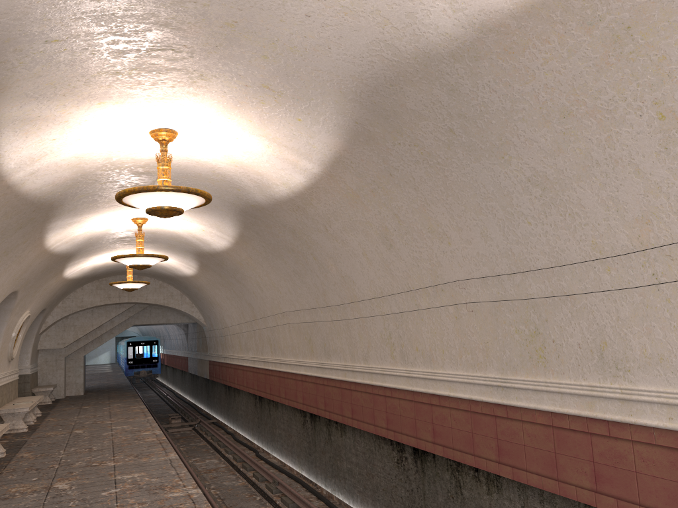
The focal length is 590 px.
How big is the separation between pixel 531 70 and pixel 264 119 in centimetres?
294

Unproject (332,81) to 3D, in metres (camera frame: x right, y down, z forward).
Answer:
(-0.06, -1.44, 4.87)

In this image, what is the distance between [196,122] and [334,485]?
21.7 ft

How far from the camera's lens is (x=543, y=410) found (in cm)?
497

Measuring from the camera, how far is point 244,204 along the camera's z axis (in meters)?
8.80

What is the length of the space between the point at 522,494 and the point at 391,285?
276cm

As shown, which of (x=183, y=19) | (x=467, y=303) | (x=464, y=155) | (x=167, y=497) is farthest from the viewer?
(x=167, y=497)

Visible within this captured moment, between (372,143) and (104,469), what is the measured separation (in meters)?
6.03

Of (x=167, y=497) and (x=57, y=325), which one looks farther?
(x=57, y=325)

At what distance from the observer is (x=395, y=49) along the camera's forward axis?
4.21 m

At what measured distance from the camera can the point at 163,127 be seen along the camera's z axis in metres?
6.30

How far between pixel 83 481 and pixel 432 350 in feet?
15.8

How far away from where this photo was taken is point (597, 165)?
153 inches

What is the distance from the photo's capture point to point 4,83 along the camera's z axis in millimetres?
4279

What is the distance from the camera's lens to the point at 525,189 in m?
4.53

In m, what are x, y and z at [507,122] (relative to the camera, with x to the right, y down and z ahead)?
(1.21, -0.95, 4.21)

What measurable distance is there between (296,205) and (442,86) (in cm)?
381

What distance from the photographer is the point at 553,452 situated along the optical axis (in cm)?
491

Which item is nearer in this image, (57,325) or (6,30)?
(6,30)

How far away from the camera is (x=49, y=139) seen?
574cm

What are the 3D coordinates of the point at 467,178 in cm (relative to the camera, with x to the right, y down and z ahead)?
(109, -64, 498)

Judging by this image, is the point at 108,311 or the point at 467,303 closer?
the point at 467,303

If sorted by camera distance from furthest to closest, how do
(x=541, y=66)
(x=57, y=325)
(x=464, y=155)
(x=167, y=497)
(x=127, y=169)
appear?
(x=57, y=325)
(x=127, y=169)
(x=167, y=497)
(x=464, y=155)
(x=541, y=66)
